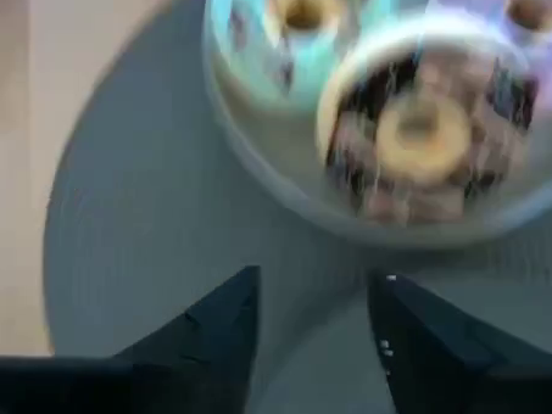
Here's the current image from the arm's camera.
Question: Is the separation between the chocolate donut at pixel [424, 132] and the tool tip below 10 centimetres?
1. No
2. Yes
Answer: 2

